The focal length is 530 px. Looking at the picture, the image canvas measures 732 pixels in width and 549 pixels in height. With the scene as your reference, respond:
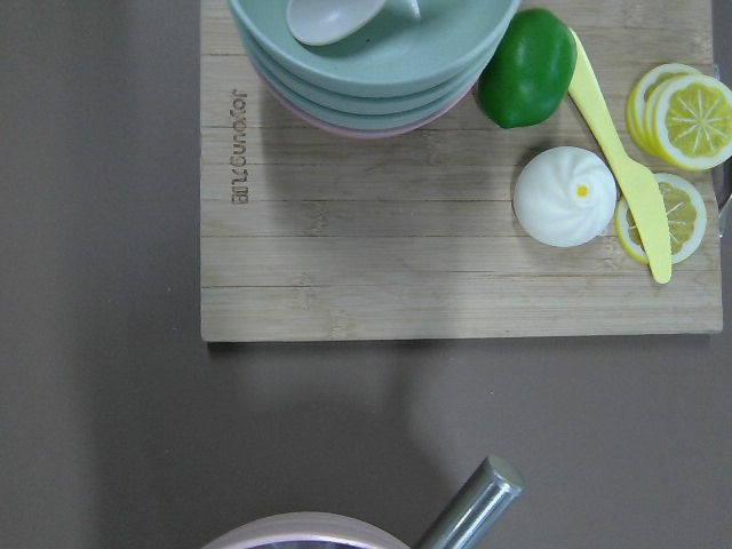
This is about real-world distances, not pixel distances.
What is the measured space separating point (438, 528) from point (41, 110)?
0.338m

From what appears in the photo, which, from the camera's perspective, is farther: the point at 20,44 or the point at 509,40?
the point at 20,44

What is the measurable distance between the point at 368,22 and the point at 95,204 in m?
0.204

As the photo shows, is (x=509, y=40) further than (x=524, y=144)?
No

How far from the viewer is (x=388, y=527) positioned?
1.108 ft

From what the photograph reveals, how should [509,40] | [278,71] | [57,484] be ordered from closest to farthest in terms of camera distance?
[278,71]
[509,40]
[57,484]

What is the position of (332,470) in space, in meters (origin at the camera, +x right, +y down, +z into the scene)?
(-0.022, 0.126, 0.337)

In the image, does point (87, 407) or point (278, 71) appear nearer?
point (278, 71)

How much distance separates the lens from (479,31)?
0.784ft

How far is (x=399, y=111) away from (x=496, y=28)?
5.4 centimetres

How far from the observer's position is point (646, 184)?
331 millimetres

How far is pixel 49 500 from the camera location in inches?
12.97

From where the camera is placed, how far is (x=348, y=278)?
327 mm

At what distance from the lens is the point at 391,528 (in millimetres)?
338

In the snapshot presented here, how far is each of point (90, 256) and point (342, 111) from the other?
0.648 feet

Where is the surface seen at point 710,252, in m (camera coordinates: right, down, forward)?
(0.221, -0.013, 0.340)

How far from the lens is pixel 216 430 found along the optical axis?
1.099 feet

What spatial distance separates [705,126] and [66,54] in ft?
1.326

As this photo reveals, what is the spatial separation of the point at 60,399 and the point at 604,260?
1.163ft

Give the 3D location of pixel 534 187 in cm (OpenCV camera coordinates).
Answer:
(9.8, -5.0, 30.9)

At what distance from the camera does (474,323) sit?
1.084 ft

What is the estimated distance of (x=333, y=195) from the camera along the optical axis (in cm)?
32.7

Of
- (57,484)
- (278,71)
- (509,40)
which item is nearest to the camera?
(278,71)
